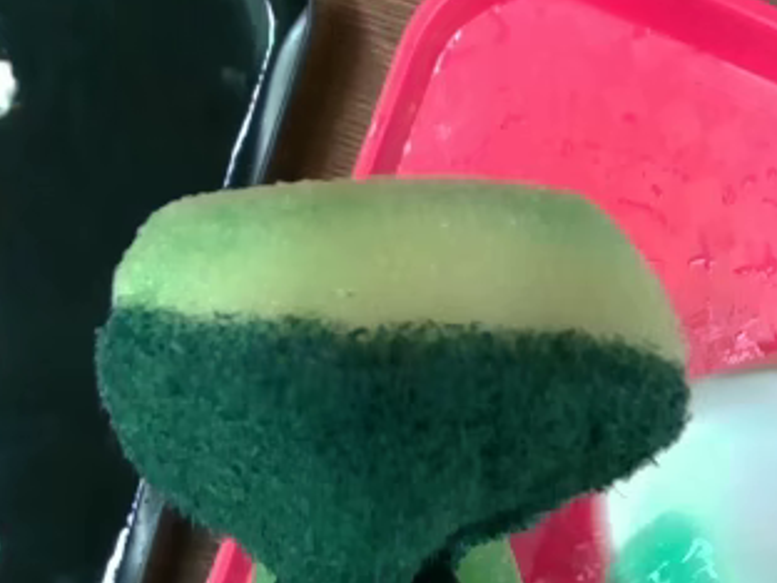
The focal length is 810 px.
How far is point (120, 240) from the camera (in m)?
0.227
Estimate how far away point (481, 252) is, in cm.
7.7
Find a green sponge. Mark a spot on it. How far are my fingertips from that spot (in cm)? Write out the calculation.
Where the fingertips would meet: pixel (365, 582), depth ≈ 9.5 cm
Green sponge: pixel (389, 355), depth ≈ 7.0 cm
Forward = object depth - fingertip depth = 7.0 - 9.5 = -2.5 cm
Right of the fingertips ≈ 0.2 cm
Down from the fingertips ≈ -2.9 cm
Distance = sqrt(forward^2 + right^2 + down^2) = sqrt((-2.5)^2 + 0.2^2 + (-2.9)^2) = 3.8 cm
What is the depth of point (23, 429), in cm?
23.5
